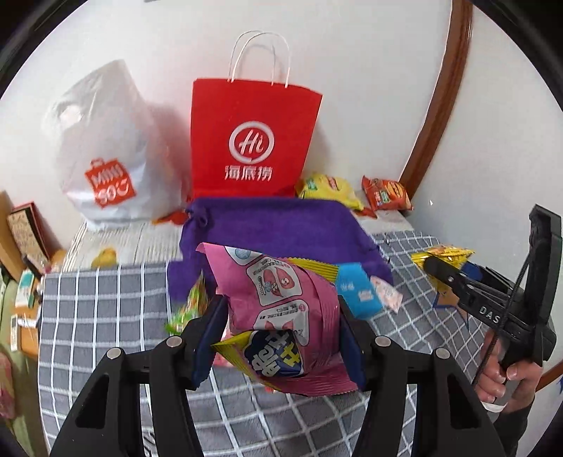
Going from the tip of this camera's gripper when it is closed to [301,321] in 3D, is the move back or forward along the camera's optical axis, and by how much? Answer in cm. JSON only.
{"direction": "back", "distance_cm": 3.6}

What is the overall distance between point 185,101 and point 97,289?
39.4 cm

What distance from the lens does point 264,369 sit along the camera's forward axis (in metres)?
0.093

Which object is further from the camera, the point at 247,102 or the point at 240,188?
the point at 240,188

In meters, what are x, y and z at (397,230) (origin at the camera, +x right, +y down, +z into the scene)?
(0.327, -0.040, 0.530)

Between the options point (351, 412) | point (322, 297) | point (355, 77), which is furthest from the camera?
point (355, 77)

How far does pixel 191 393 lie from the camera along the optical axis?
19.6 cm

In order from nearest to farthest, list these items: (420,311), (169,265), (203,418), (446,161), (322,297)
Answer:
(322,297), (203,418), (169,265), (420,311), (446,161)

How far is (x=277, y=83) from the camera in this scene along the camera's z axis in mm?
297

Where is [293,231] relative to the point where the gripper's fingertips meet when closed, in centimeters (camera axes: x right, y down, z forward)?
(3.2, -6.2, 30.8)

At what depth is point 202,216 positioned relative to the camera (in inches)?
15.00

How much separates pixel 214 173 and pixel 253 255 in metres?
0.342

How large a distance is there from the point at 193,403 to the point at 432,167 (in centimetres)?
85.7

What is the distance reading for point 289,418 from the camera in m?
0.192

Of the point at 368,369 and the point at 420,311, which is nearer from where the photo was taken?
the point at 368,369

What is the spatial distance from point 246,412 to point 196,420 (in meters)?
0.059

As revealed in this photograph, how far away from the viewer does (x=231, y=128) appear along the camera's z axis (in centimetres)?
33.8

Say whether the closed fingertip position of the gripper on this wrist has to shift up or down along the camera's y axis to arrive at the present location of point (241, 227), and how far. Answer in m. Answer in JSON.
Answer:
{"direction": "up", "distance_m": 0.068}

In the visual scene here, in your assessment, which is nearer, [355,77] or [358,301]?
[358,301]

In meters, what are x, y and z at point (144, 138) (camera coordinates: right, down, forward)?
(-0.216, -0.171, 0.269)

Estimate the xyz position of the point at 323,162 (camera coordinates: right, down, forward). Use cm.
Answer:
(12.7, -22.8, 56.2)

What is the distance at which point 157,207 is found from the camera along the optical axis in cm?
37.4

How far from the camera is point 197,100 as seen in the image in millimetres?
281

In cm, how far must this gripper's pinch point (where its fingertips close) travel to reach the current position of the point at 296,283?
3.2

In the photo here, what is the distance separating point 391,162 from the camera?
0.615 meters

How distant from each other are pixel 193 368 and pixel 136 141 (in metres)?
0.343

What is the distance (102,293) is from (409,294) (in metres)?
0.546
